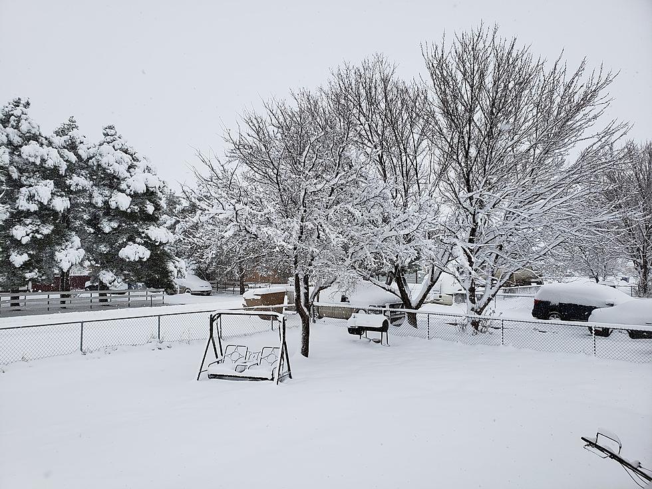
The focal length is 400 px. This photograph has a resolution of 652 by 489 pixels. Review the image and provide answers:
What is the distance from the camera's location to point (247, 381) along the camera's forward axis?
8664 mm

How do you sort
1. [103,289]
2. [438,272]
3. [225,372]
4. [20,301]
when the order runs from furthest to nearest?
[103,289], [20,301], [438,272], [225,372]

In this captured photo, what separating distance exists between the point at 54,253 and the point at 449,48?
22.0 metres

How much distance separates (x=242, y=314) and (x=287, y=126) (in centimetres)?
558

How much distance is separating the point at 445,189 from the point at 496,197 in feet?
8.86

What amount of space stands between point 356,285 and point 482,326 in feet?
16.1

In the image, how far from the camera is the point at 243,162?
1194cm

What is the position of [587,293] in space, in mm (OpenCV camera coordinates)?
(9072, 1683, 13938)

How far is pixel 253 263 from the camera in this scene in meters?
12.0

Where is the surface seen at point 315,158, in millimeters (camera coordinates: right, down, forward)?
(-290, -2264, 10609)

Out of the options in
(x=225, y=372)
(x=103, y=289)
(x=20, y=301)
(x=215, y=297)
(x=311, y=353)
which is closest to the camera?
(x=225, y=372)

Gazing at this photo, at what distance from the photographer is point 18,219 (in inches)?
830

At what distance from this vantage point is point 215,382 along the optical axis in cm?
856

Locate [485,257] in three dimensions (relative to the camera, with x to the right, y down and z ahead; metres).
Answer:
(5.25, 0.42, 13.26)

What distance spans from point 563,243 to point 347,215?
7335mm

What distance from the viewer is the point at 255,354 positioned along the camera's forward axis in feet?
36.3

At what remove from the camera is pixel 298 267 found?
33.6ft

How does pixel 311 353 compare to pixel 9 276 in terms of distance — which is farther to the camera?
pixel 9 276

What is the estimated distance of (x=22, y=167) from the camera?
21.6 metres

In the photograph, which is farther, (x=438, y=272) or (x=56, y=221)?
(x=56, y=221)

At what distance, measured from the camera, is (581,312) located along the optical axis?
13.8 metres

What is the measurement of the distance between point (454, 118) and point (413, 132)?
178cm

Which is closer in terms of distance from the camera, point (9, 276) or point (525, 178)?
point (525, 178)
